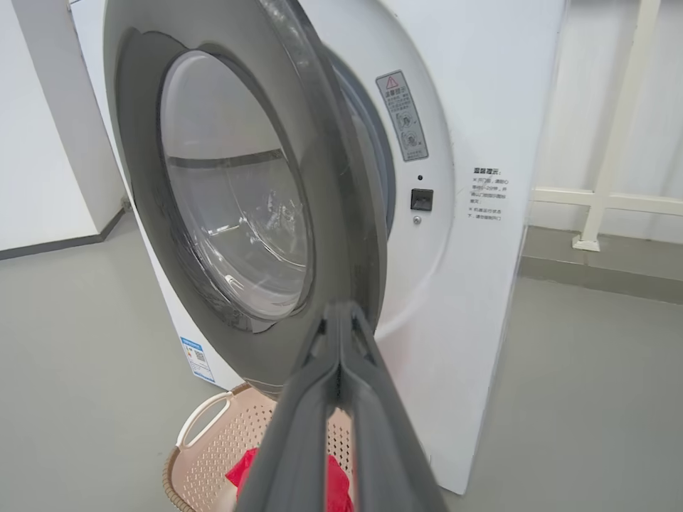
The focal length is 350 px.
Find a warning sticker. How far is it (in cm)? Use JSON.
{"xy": [390, 82], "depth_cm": 32.7}
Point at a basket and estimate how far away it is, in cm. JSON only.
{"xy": [200, 491], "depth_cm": 52.9}
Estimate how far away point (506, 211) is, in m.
0.311
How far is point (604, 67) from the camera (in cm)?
99.0
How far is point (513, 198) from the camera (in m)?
0.304
